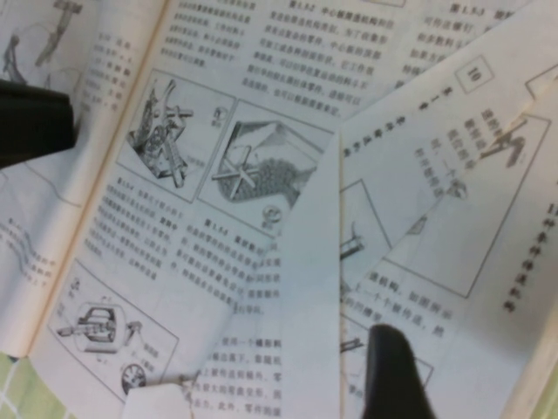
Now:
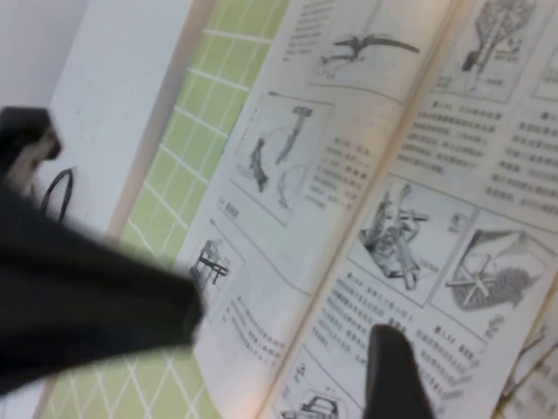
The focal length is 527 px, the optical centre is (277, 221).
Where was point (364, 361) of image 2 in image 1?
[138, 264]
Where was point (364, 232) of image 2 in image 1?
[132, 134]
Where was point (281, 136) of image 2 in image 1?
[37, 33]
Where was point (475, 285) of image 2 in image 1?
[240, 177]
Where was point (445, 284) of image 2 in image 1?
[211, 177]
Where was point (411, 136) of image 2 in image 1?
[174, 28]
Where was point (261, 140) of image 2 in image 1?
[15, 37]
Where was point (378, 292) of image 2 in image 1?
[149, 194]
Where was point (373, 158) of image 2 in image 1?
[136, 52]
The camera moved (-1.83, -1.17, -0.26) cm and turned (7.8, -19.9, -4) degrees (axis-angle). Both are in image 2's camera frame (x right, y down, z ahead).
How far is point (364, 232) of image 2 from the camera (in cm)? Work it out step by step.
Same point in image 1: (132, 134)
Lens distortion: small
With the camera's turn undone = (132, 134) rotated by (-7.8, 19.9, 4) degrees = (323, 206)
Disparity in x = 323 - 364 = -41 px
Pixels from centre = 323 - 277 = 46 px
Depth = (focal length * move right - pixels from centre * move ahead) / disparity = (527 * (-1.83) - 46 * (-0.26)) / (-41) = (-964.41 - (-11.96)) / (-41) = -952.45 / (-41) = 23.2 cm
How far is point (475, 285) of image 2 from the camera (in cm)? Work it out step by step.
Same point in image 1: (240, 177)
Lens distortion: small
With the camera's turn undone = (240, 177) rotated by (-7.8, 19.9, 4) degrees = (428, 253)
Disparity in x = 428 - 475 = -47 px
Pixels from centre = 428 - 277 = 151 px
Depth = (focal length * move right - pixels from centre * move ahead) / disparity = (527 * (-1.83) - 151 * (-0.26)) / (-47) = (-964.41 - (-39.26)) / (-47) = -925.15 / (-47) = 19.7 cm
